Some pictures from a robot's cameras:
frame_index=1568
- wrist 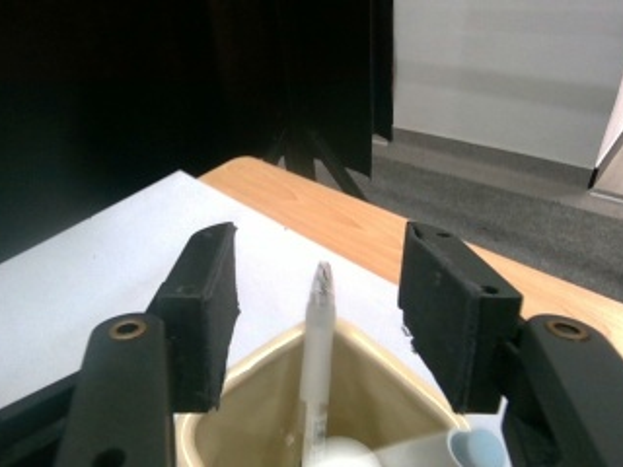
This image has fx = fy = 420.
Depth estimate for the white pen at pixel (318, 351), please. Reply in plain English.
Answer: Estimated at 161 mm.
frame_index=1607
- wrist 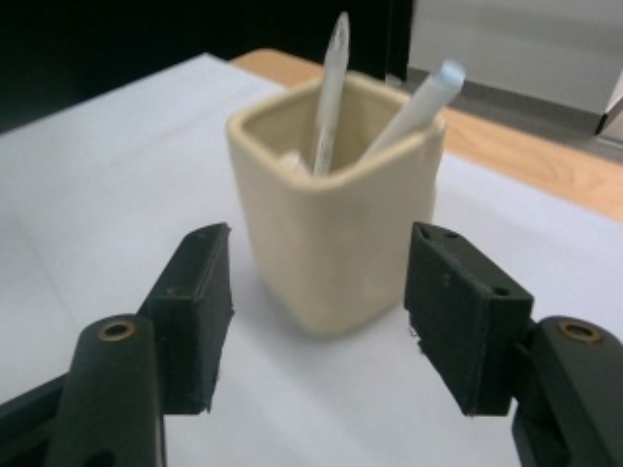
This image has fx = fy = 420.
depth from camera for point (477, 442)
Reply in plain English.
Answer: Around 191 mm.
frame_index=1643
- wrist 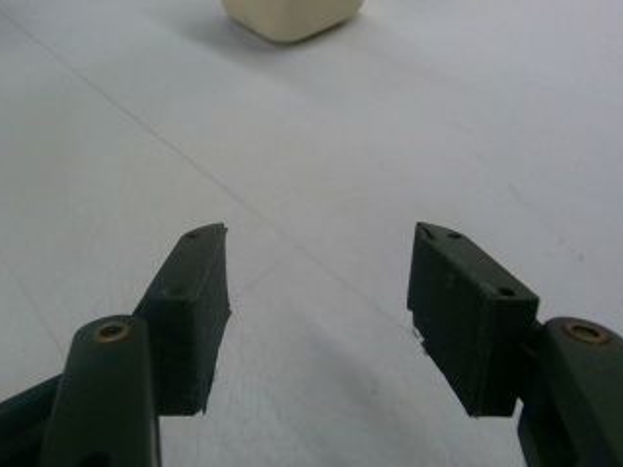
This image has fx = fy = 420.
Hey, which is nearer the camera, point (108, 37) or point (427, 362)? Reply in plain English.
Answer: Point (427, 362) is closest.
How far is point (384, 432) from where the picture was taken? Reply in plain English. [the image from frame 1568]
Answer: The camera is 174 mm from point (384, 432).
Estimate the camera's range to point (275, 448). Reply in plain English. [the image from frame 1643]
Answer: The depth is 127 mm.
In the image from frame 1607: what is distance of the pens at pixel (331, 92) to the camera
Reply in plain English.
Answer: Looks like 215 mm.
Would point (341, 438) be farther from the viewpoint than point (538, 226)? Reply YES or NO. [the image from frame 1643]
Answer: NO
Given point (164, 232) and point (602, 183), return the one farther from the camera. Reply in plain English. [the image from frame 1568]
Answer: Farther: point (602, 183)
